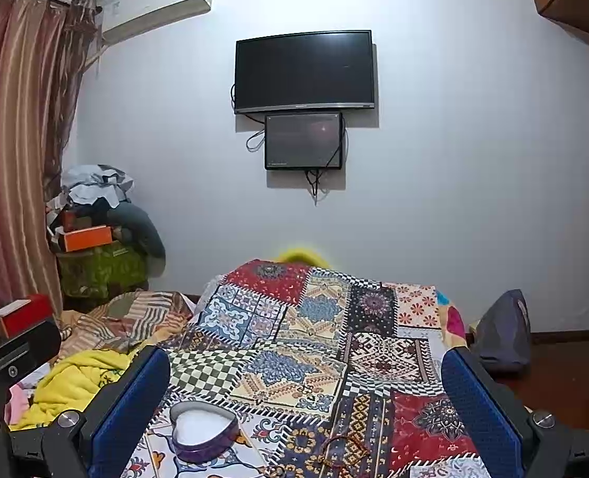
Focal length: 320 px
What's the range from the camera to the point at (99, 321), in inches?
40.7 inches
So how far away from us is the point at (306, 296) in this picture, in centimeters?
96.7 centimeters
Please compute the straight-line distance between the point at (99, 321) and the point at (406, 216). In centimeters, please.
149.6 centimeters
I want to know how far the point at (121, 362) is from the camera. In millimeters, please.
645 millimeters
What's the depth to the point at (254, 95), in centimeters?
159.1 centimeters
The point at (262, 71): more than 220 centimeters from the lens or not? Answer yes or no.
No
